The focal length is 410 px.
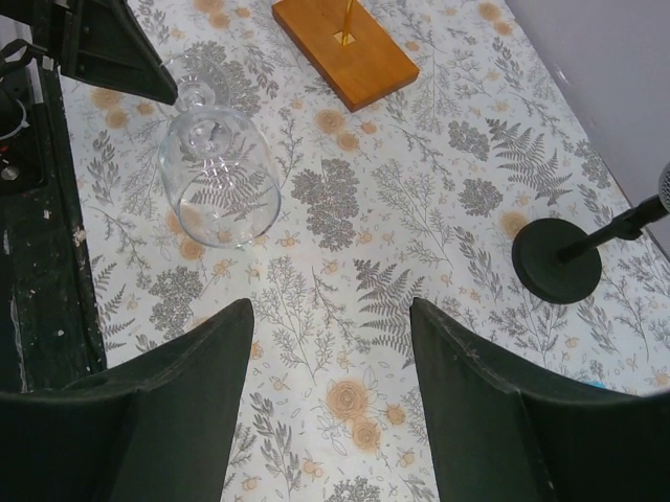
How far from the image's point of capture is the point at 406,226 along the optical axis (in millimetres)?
530

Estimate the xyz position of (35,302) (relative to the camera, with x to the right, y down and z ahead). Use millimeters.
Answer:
(-337, 53, 457)

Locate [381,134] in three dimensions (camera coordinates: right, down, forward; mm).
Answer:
(64, -169, 573)

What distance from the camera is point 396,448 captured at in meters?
0.440

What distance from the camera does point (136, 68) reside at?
34.1 centimetres

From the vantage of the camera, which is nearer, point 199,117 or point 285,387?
point 199,117

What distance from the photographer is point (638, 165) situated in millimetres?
569

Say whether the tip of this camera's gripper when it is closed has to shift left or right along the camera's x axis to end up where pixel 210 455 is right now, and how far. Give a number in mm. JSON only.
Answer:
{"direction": "left", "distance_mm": 29}

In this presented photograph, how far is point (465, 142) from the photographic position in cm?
58.2

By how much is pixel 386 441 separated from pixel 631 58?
57.9 centimetres

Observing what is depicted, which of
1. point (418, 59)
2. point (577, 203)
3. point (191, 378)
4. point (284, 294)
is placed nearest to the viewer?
point (191, 378)

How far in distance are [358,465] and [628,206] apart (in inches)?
19.97

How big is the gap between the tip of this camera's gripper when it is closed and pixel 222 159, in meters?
0.154

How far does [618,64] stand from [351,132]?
37.6 centimetres

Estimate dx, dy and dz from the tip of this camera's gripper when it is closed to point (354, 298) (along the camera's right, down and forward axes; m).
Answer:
(0.024, 0.032, 0.342)

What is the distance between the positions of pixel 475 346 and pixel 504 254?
470 millimetres

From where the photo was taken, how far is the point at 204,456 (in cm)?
9.5

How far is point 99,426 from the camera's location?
5.3cm

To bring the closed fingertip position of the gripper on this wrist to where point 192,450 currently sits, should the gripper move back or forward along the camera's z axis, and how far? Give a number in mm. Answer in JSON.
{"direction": "back", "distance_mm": 62}

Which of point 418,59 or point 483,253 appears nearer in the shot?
point 483,253

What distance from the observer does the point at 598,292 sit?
0.525 metres

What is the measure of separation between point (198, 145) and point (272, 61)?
399 mm

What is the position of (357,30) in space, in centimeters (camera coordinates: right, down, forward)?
(3.3, -33.4, 60.7)

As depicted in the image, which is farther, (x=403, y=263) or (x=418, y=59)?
(x=418, y=59)

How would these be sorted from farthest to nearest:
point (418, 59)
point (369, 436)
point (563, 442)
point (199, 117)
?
point (418, 59) > point (369, 436) > point (199, 117) > point (563, 442)

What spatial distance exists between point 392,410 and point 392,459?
0.050 m

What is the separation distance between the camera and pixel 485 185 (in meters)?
0.562
